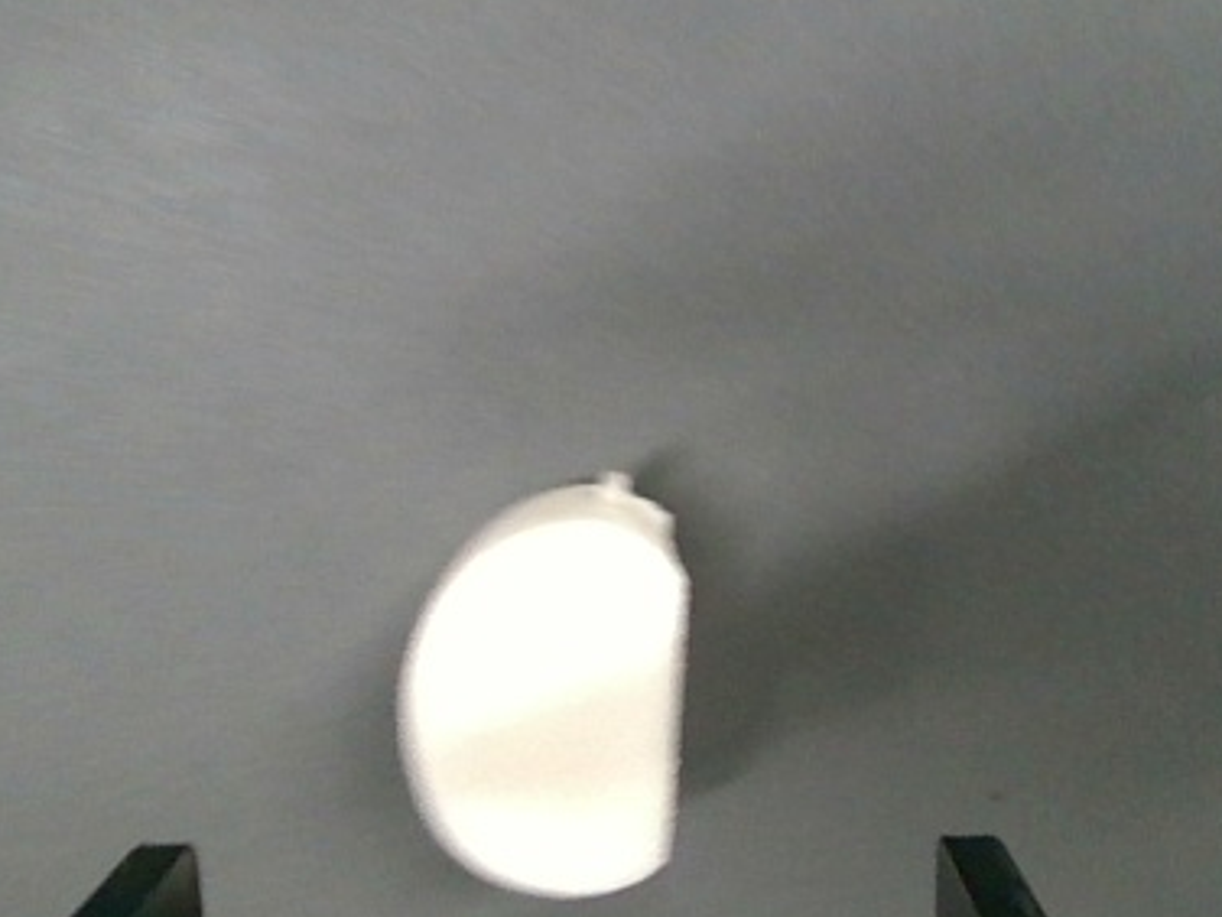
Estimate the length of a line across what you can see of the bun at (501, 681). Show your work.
Real size ≈ 4.6 cm
Opposite edges: (401, 675), (683, 692)
Size in pixels = √((683 - 401)² + (692 - 675)²) = 283 px
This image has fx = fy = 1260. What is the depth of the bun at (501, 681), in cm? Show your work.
Distance from the camera = focal length × real size / size in pixels = 1260 × 4.6 / 283 = 20.5 cm
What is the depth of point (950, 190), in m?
0.22
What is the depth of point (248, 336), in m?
0.22
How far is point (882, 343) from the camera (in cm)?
22.7
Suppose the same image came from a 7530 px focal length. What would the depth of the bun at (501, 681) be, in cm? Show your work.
Distance from the camera = focal length × real size / size in pixels = 7530 × 4.6 / 283 = 122.4 cm
